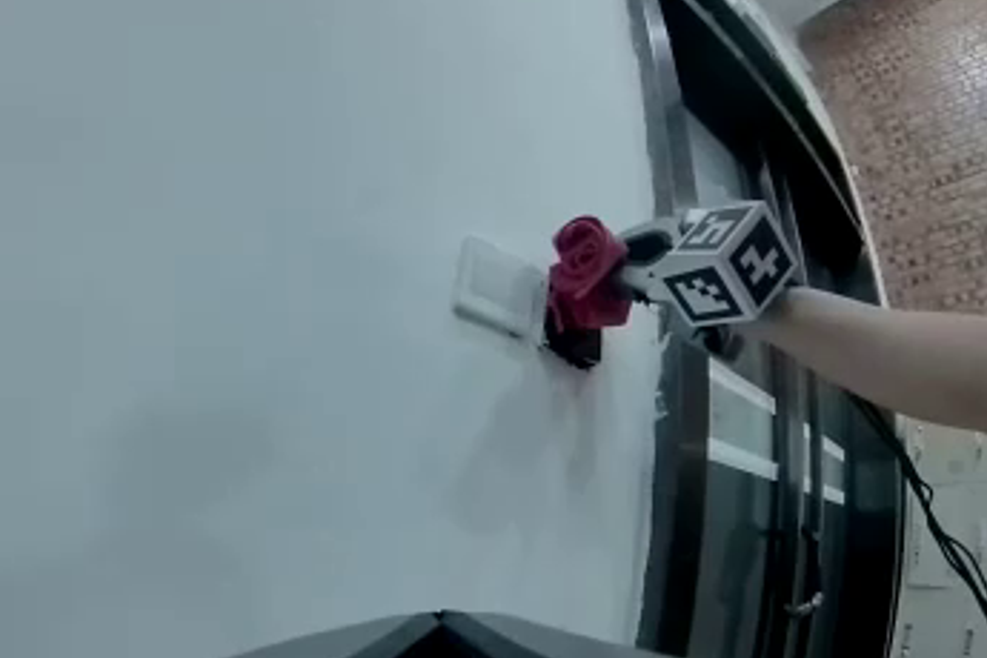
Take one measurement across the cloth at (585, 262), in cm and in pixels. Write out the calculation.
Physical size ~ 10.9 cm
Endpoints: (581, 218), (591, 326)
Apparent size = sqrt((591 - 581)**2 + (326 - 218)**2) = 108 px
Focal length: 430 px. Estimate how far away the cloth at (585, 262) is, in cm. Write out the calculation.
Distance from the camera = focal length * physical size / apparent size = 430 * 10.9 / 108 = 43.4 cm
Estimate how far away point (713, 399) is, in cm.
91.9
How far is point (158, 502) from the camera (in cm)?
24.8
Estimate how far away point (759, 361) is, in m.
1.090
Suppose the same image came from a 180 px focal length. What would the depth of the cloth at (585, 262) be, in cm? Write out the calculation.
Distance from the camera = focal length * physical size / apparent size = 180 * 10.9 / 108 = 18.2 cm
